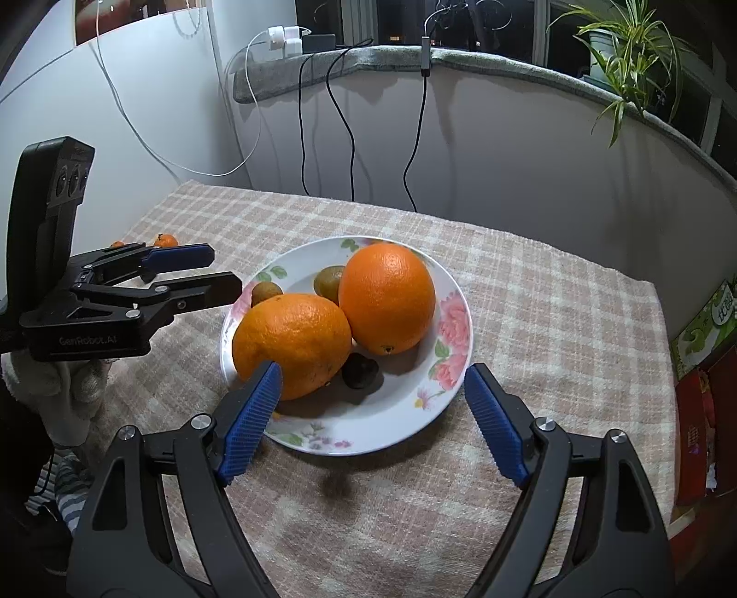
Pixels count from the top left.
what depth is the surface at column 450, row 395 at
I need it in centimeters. That's 15.0 centimeters.
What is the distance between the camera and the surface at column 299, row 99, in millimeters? 434 millimeters, roughly.
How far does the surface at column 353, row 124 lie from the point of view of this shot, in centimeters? Maybe 44.5 centimeters.
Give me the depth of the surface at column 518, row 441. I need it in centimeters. Approximately 6.5 centimeters.
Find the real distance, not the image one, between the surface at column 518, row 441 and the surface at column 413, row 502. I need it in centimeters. It comes to 10.9 centimeters.
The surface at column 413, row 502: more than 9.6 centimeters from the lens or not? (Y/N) Y
